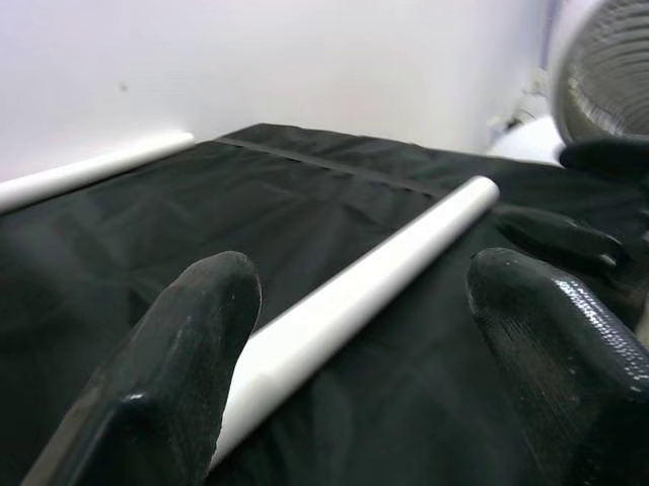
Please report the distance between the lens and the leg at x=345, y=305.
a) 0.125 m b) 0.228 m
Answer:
b)
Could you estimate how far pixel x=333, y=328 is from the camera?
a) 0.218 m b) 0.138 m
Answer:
a)
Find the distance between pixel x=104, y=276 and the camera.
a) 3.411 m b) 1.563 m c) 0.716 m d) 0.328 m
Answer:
d)
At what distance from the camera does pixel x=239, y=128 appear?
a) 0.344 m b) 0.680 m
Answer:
b)
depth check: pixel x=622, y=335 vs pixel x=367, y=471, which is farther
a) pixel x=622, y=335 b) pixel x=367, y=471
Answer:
b)
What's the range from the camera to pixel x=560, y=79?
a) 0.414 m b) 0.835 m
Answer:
a)
